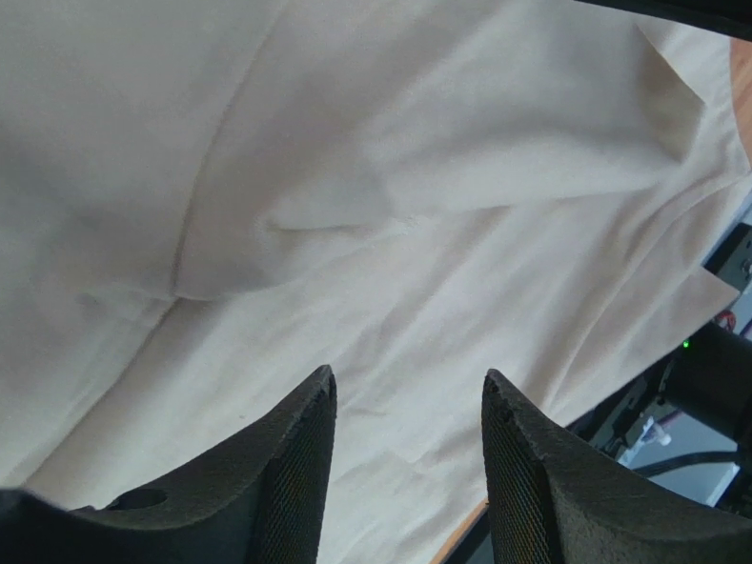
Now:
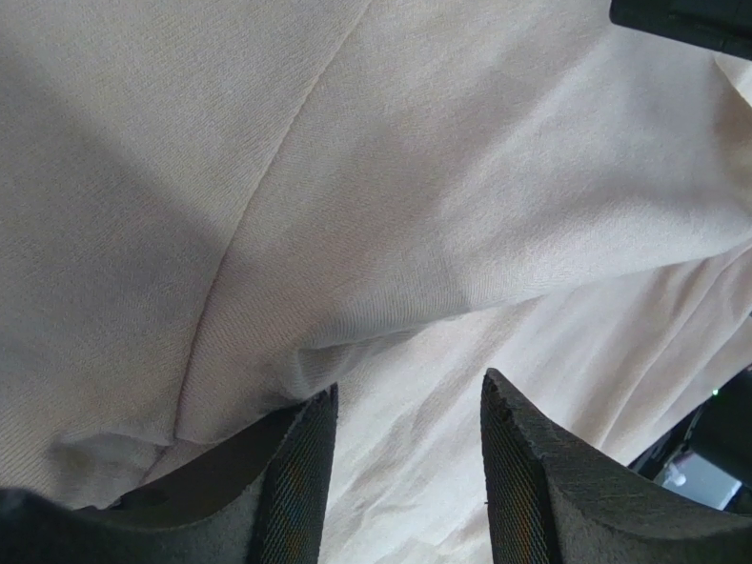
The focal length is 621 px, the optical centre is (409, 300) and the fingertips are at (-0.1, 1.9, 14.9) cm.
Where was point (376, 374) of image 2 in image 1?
[338, 275]
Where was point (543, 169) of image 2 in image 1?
[466, 100]
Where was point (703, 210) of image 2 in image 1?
[620, 145]
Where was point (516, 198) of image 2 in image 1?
[442, 121]
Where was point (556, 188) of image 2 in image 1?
[478, 116]
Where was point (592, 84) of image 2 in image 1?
[509, 35]
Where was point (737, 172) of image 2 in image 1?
[656, 118]
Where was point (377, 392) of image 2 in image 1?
[341, 295]
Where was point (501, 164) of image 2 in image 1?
[427, 93]
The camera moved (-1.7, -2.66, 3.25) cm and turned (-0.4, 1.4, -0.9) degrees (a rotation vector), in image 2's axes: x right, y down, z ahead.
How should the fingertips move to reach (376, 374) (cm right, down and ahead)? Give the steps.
Match in image 1: (338, 275)
Lens distortion: small
With the camera's turn undone = (338, 275) rotated by (0.4, -1.4, 0.9) degrees = (323, 269)
Shift in y = 269 - 374 = -105 px
Pixels from centre = 269 - 300 = -31 px
Depth = (focal length · move down - pixels from centre · move ahead) / shift = (621 · (-2.66) - (-31) · 3.25) / (-105) = (-1651.86 - (-100.75)) / (-105) = -1551.11 / (-105) = 14.8 cm
Right of the camera = (x - centre x) · depth / focal length = (376 - 409) · 14.8 / 621 = -0.8 cm
Down from the camera = (y - centre y) · depth / focal length = (374 - 300) · 14.8 / 621 = 1.8 cm
Offset = (right, down, depth) - fingertips = (-0.8, 1.8, 14.8) - (-0.1, 1.9, 14.9) = (-0.7, -0.1, -0.1) cm
Between the fingers? yes
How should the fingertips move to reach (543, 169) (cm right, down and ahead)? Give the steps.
Match in image 1: (466, 100)
Lens distortion: small
With the camera's turn undone = (466, 100) rotated by (0.4, -1.4, 0.9) degrees = (454, 96)
Shift in x = 454 - 543 = -89 px
Pixels from centre = 454 - 409 = 45 px
Depth = (focal length · move right - pixels from centre · move ahead) / shift = (621 · (-1.7) - 45 · 3.25) / (-89) = (-1055.7 - 146.25) / (-89) = -1201.95 / (-89) = 13.5 cm
Right of the camera = (x - centre x) · depth / focal length = (543 - 409) · 13.5 / 621 = 2.9 cm
Down from the camera = (y - centre y) · depth / focal length = (169 - 300) · 13.5 / 621 = -2.8 cm
Offset = (right, down, depth) - fingertips = (2.9, -2.8, 13.5) - (-0.1, 1.9, 14.9) = (3.0, -4.7, -1.4) cm
Between the fingers? no
